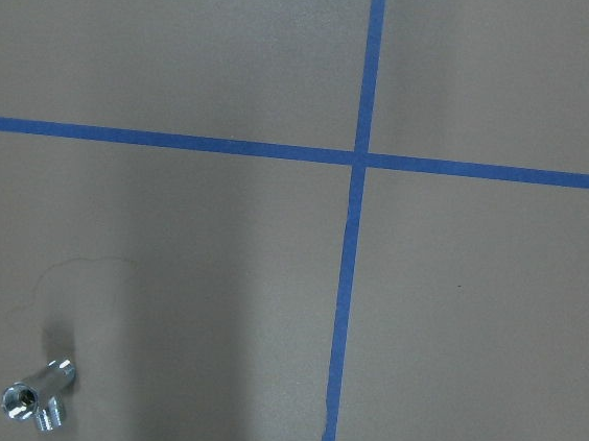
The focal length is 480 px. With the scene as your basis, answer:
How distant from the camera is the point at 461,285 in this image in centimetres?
35.4

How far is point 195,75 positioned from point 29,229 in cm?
16.8

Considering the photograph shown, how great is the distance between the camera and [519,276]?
354 millimetres

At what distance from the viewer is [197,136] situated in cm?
35.0

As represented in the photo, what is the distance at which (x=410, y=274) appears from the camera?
35.4cm

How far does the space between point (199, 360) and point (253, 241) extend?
98 millimetres

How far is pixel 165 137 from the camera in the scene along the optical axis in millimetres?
350

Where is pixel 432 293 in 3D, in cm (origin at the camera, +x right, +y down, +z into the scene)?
(10.1, 5.3, 35.5)

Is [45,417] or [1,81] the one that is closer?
[45,417]

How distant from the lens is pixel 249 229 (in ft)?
1.157

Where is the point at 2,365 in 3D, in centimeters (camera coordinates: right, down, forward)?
(-22.0, 11.0, 35.6)

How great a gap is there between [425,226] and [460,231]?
2.5 centimetres

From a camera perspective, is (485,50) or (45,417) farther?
(485,50)

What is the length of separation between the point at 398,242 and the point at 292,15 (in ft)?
0.594

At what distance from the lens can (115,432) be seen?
1.174ft

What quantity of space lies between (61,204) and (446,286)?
29.0 centimetres

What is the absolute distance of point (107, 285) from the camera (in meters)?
0.354

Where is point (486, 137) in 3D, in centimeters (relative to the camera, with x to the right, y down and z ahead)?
(13.7, -6.0, 35.1)

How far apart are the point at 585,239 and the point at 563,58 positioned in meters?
0.130

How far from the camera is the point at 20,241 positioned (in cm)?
35.3
